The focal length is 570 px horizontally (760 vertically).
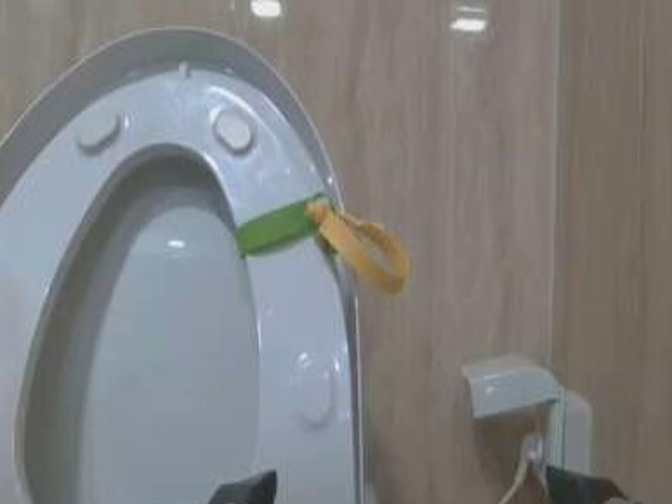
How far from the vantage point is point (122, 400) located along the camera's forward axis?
54.9 cm

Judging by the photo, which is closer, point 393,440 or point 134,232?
point 134,232

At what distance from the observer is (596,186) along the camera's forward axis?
0.72m

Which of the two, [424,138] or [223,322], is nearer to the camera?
[223,322]

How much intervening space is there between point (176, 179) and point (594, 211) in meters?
0.53

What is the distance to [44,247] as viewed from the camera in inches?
21.14

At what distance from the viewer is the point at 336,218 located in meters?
0.51

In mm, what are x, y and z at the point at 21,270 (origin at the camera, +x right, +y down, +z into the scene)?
(-282, 14, 531)

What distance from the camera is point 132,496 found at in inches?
20.91

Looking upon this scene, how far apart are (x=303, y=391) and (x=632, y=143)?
0.44 m

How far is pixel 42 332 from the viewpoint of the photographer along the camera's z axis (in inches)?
20.38

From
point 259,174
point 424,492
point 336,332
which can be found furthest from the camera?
point 424,492

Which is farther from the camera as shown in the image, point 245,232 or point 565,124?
point 565,124

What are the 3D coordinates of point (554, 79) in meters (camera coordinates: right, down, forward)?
(0.329, -0.195, 0.825)

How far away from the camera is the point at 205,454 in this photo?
1.757ft

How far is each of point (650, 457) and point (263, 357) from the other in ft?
1.36

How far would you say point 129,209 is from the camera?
572mm

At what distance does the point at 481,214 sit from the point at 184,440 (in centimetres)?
48.2

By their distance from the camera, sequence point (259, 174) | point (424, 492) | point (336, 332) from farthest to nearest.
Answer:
point (424, 492), point (259, 174), point (336, 332)

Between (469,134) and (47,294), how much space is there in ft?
1.86

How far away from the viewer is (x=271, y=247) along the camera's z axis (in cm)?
52.0

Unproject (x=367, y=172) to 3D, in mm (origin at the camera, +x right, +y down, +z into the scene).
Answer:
(47, -85, 823)

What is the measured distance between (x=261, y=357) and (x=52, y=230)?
8.61 inches
